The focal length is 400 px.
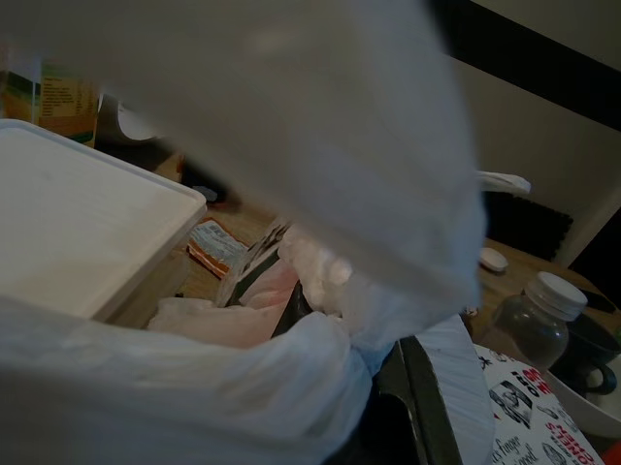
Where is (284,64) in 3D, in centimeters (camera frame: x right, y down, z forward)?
(-0.6, -3.3, 7.8)

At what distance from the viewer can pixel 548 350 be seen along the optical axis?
1.137 feet

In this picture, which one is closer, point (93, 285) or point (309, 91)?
point (309, 91)

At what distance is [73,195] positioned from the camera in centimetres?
24.8

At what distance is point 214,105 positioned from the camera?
0.077m

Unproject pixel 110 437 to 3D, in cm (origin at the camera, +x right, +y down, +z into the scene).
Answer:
(-3.4, 3.4, 6.5)

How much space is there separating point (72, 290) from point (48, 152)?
0.135 metres

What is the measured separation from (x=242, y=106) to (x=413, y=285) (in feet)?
0.161

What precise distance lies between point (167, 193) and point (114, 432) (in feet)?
0.794

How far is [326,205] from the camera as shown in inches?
3.16

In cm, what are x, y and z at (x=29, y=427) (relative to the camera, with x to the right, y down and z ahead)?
(-4.7, 3.3, 6.5)

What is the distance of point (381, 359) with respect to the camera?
7.4 cm

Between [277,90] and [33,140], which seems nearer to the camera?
[277,90]

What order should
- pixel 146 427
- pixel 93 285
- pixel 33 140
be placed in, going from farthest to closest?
pixel 33 140, pixel 93 285, pixel 146 427

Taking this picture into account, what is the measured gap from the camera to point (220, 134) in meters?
0.078

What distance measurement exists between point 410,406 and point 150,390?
0.044 m

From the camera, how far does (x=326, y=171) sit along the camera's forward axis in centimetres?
7.9

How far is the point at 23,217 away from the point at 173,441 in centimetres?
21.0

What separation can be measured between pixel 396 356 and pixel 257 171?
0.045 meters

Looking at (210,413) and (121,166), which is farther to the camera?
(121,166)

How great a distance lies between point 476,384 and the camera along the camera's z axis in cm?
10.5

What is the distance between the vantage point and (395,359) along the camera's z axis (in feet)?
0.243

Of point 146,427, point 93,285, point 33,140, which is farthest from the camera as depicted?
point 33,140
